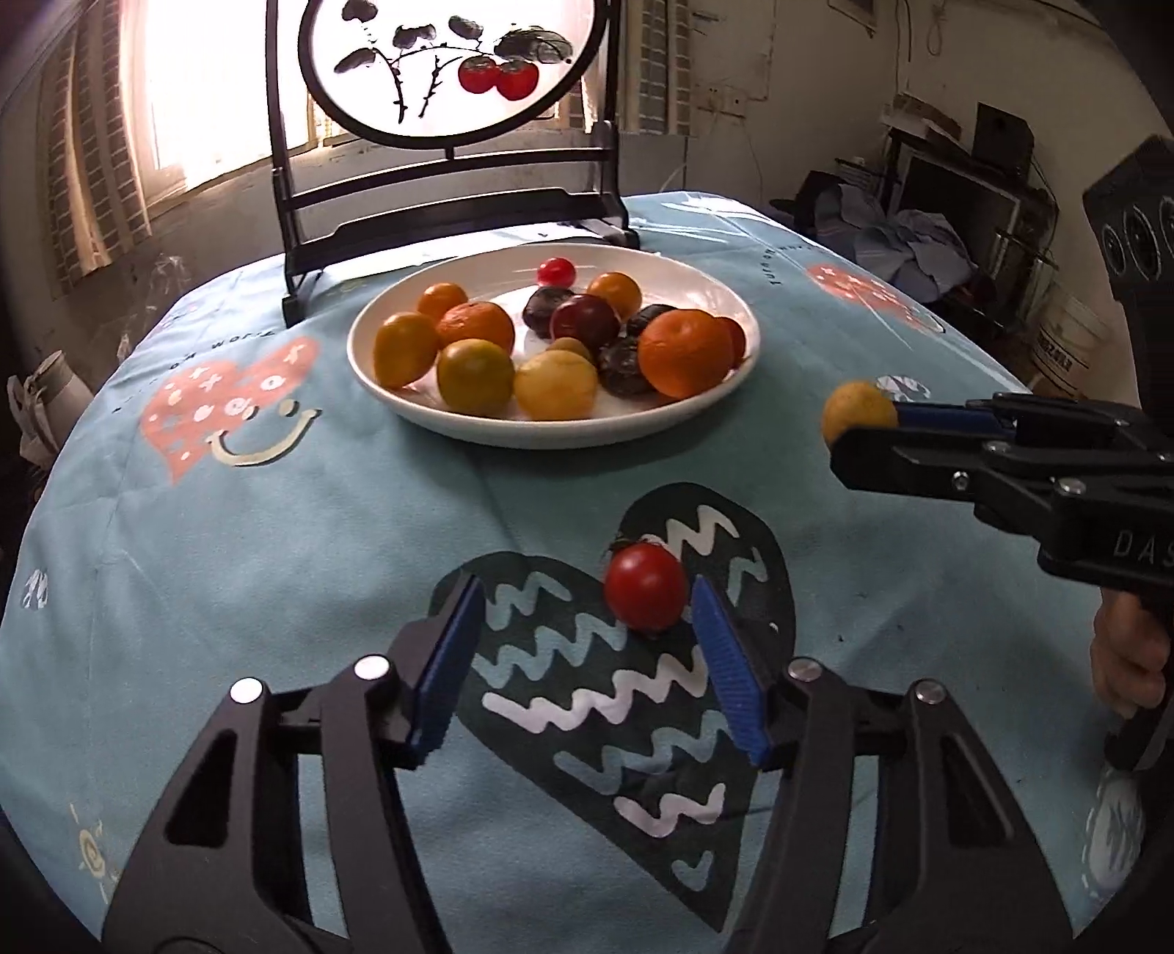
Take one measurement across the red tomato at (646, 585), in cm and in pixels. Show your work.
True size ≈ 3.0 cm
Endpoints: (632, 629), (660, 546)
Size in the image = √((660 - 632)² + (629 - 546)²) = 88 px
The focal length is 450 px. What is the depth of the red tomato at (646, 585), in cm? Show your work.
Distance = focal length × true size / size in the image = 450 × 3.0 / 88 = 15.3 cm
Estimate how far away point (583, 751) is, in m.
0.123
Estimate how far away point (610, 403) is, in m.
0.233
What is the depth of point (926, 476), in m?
0.090
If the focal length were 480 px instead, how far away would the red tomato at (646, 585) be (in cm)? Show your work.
Distance = focal length × true size / size in the image = 480 × 3.0 / 88 = 16.4 cm
